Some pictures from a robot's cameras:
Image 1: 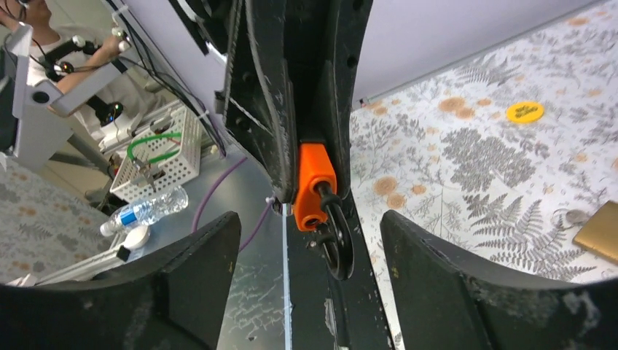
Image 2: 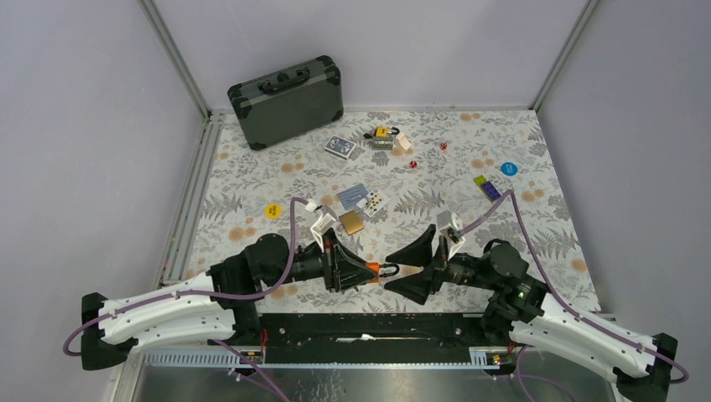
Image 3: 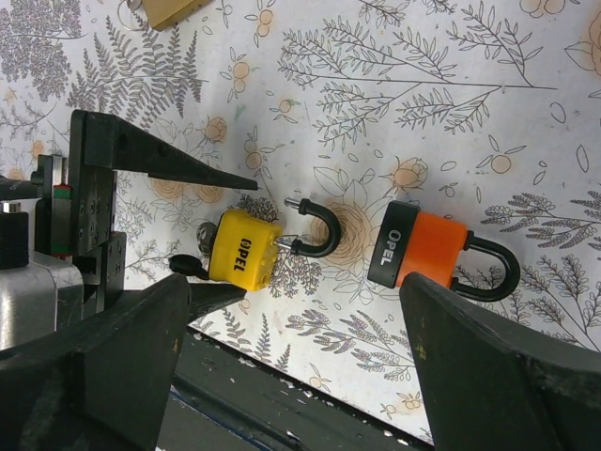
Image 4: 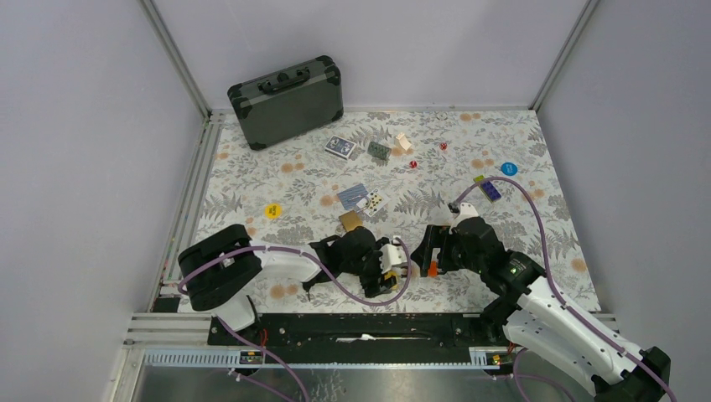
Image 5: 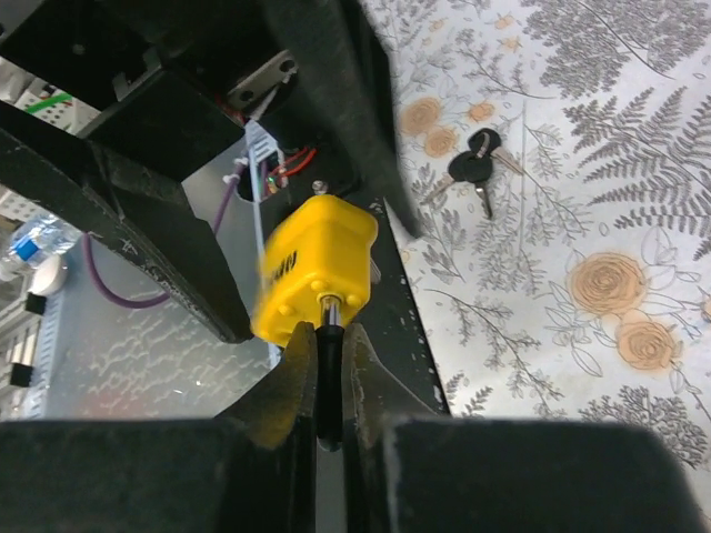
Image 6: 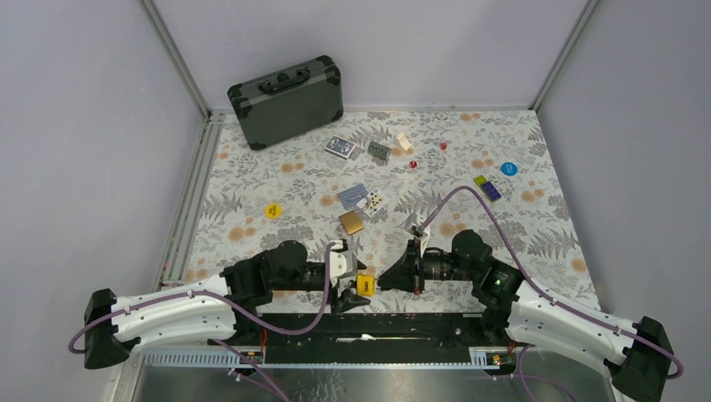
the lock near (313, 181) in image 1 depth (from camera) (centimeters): 15.0
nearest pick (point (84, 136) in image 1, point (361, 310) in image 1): point (361, 310) in image 1
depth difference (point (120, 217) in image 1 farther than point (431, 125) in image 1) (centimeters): 12.9
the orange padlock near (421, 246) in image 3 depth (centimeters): 20.9
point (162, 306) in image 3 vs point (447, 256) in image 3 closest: point (162, 306) in image 3
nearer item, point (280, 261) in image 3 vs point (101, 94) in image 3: point (280, 261) in image 3
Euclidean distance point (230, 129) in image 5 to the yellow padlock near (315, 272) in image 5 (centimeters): 8.1
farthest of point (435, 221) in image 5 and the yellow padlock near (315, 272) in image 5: point (435, 221) in image 5
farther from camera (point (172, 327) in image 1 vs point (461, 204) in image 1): point (461, 204) in image 1
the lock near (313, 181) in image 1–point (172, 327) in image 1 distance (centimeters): 8.7
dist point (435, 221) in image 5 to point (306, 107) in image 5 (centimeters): 16.7
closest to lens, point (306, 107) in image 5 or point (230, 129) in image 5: point (230, 129) in image 5
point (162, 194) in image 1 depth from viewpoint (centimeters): 73.5
